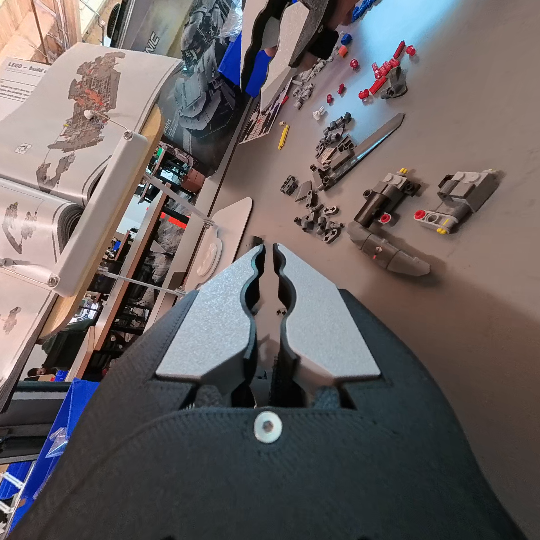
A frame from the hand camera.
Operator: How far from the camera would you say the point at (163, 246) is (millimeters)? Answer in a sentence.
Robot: The point at (163, 246) has a depth from the camera of 4875 millimeters.
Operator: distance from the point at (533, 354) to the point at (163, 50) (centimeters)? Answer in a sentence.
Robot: The straight-line distance between the point at (533, 354) and the point at (163, 50) is 74.9 centimeters.
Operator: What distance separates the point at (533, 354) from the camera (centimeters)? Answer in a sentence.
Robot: The z-distance from the camera to the point at (533, 354) is 9.3 centimeters.
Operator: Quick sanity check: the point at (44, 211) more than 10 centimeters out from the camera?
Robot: yes
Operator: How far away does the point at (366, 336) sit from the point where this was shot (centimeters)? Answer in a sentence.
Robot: The point at (366, 336) appears at a camera distance of 7.5 centimeters.
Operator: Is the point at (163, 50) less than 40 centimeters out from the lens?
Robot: no
